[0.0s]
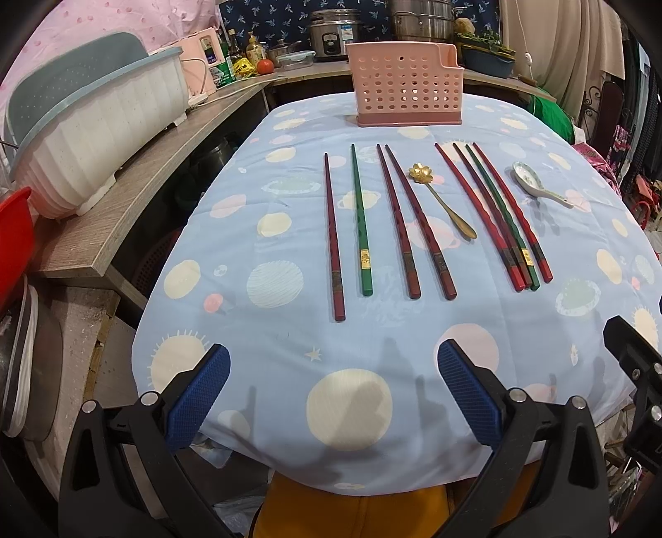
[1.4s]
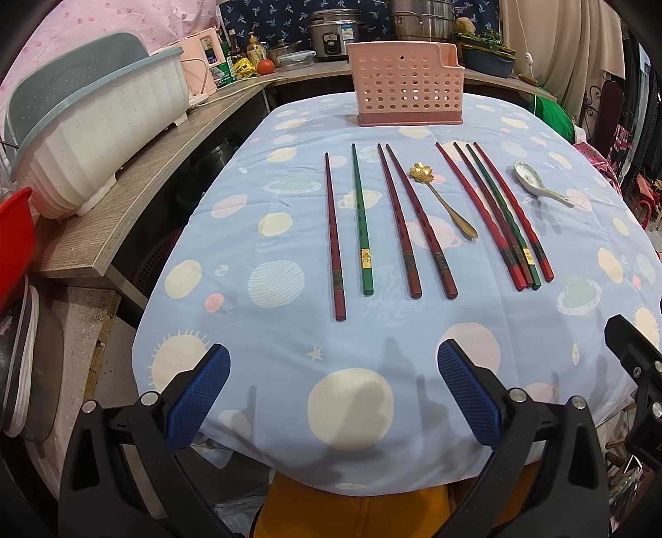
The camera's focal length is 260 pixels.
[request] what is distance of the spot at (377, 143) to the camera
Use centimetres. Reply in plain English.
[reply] Maybe 32.2 centimeters.
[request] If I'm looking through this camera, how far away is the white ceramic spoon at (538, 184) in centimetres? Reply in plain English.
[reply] Around 22.7 centimeters.
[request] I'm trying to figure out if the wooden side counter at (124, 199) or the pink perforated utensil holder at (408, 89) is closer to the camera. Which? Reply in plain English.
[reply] It's the wooden side counter.
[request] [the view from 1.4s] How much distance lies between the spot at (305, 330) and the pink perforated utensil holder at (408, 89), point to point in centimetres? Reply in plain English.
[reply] About 37.4 centimeters, straight-line.
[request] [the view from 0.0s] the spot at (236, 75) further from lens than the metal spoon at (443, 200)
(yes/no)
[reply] yes
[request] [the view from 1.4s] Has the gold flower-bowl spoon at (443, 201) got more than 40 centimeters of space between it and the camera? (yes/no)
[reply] no
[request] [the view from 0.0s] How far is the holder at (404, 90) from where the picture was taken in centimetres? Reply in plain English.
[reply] 31.5 centimeters, roughly.
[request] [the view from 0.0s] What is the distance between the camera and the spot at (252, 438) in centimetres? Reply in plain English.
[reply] The depth is 13.3 centimeters.
